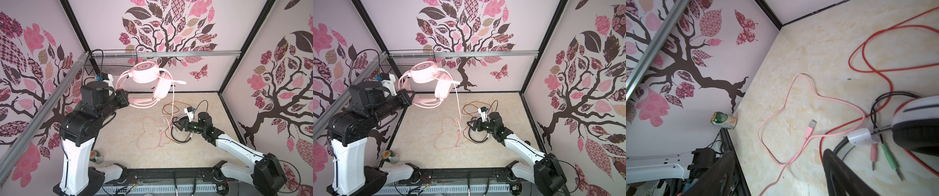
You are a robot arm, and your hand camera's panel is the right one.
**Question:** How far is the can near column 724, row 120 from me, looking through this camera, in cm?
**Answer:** 55.3 centimeters.

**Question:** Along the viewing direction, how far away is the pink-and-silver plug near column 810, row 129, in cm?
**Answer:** 29.4 centimeters.

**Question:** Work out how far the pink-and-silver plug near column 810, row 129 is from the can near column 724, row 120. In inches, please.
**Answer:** 17.4 inches.

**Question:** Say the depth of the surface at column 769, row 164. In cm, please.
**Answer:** 33.8 centimeters.

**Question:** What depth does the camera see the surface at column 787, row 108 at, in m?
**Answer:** 0.386 meters.

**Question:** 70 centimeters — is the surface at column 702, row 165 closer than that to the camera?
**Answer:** Yes.

